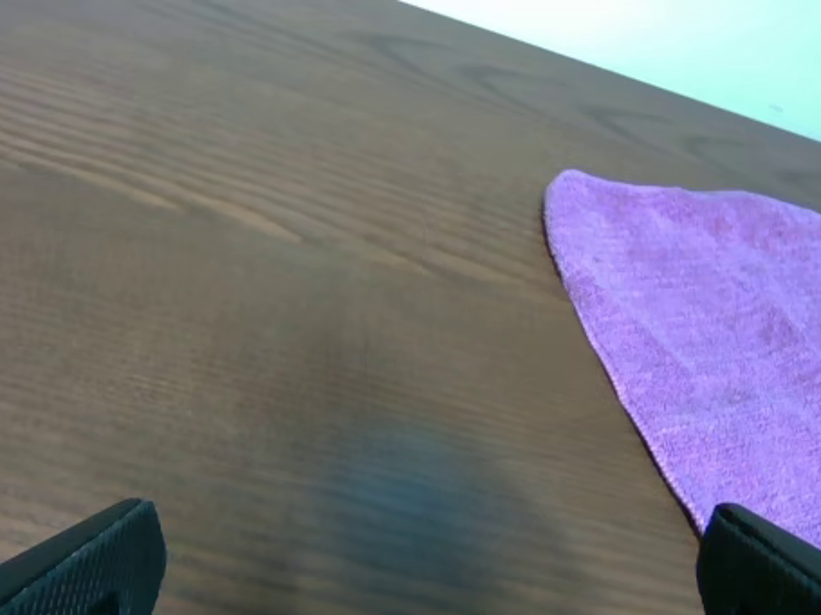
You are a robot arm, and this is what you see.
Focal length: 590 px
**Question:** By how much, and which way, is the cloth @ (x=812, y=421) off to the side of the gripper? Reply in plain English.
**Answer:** Lining my fingers up with the cloth @ (x=812, y=421) takes a sideways move of 222 mm right.

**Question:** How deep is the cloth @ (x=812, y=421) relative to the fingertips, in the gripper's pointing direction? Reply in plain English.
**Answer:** The fingertips would draw even with the cloth @ (x=812, y=421) after a forward move of 206 mm.

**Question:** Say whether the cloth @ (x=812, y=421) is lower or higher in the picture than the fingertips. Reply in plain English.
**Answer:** In the picture, the cloth @ (x=812, y=421) appears higher than the fingertips.

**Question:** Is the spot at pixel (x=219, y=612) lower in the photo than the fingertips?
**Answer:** Yes.

